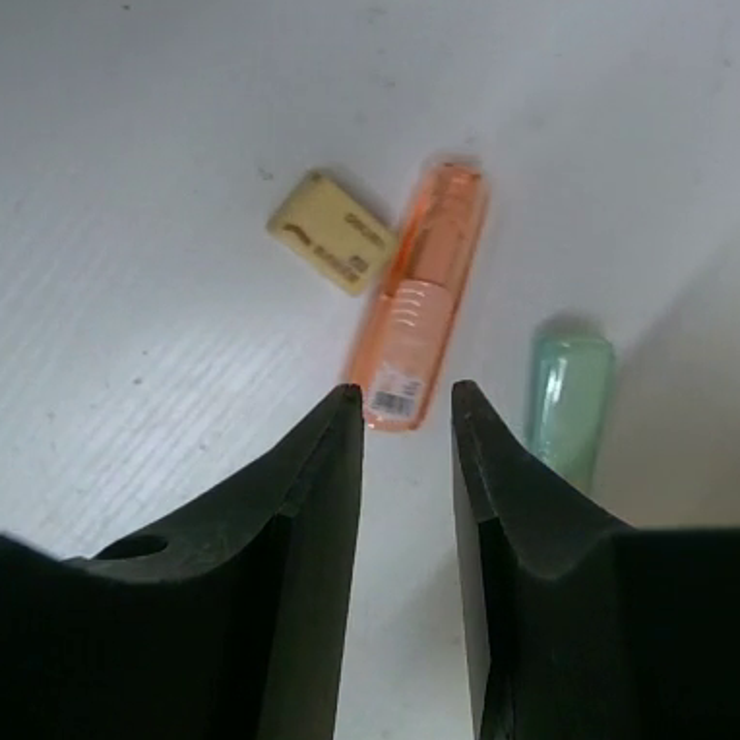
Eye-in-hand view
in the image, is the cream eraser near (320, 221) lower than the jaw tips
No.

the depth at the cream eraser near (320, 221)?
It's roughly 216 mm from the lens.

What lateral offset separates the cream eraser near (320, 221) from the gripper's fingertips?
Estimate: 26 mm left.

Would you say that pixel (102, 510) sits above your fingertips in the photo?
No.

